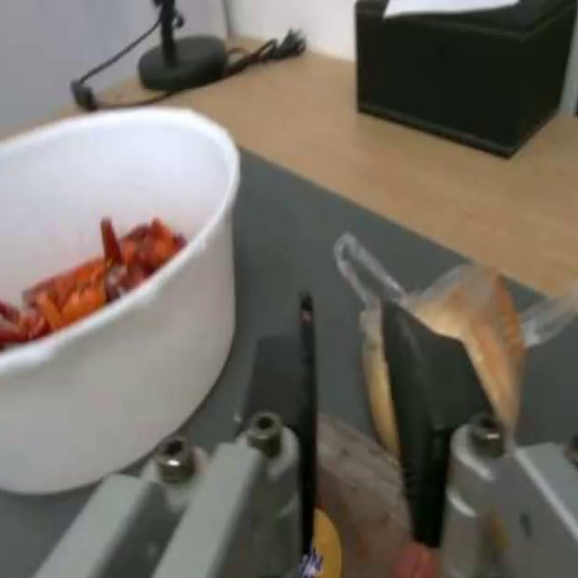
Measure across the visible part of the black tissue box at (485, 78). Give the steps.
Physical size ≈ 23.1 cm
Edge pixels: (357, 78), (564, 78)
Size in pixels = 564 - 357 = 207 px
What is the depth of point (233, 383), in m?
0.299
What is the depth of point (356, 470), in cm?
22.2
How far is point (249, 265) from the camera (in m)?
0.379
